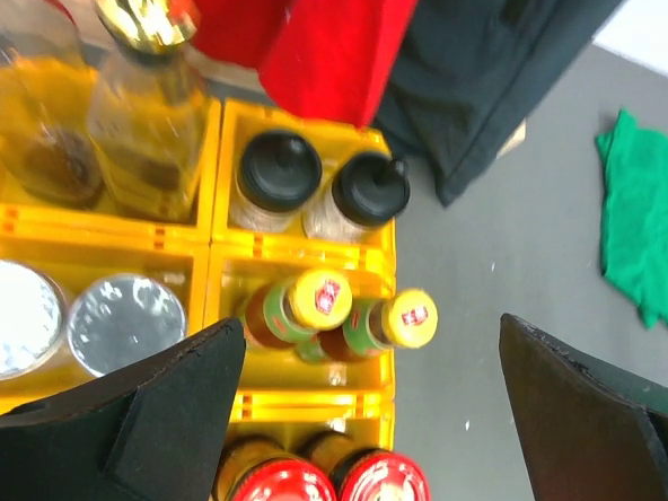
(1) Side of the silver-lidded canister at <126, 318> with respect to the end effector: left or right?
Solution: Left
(2) Does the bottle at <377, 325> lie closer than 0.08 m to the tips of the claw? (Y/N)
Solution: N
(3) Is the red garment at <322, 53> at a distance of less than 0.08 m from the tips of the gripper fingers? (Y/N)
Solution: N
(4) How much further along its pointing direction must the tool tip go to reach the level of the silver-lidded canister at <126, 318>?
Solution: Roughly 0.05 m
